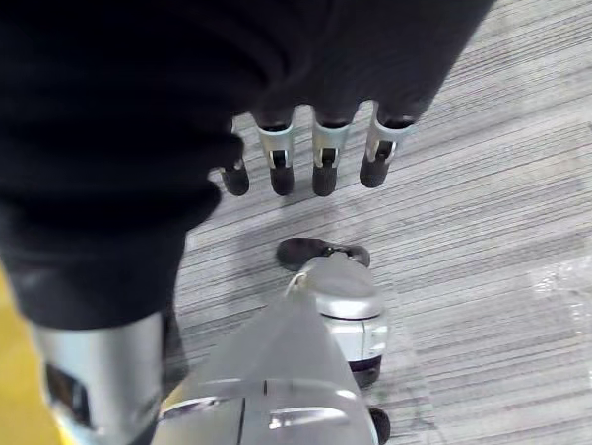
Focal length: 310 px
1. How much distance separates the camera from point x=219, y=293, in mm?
646 mm or so.
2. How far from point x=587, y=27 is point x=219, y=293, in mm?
My estimate is 815 mm.
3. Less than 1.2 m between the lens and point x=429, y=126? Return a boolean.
true
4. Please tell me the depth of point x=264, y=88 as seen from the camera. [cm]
About 7.2 cm.
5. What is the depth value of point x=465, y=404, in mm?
Depth: 572 mm.
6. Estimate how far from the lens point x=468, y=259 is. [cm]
The camera is 57.4 cm from point x=468, y=259.
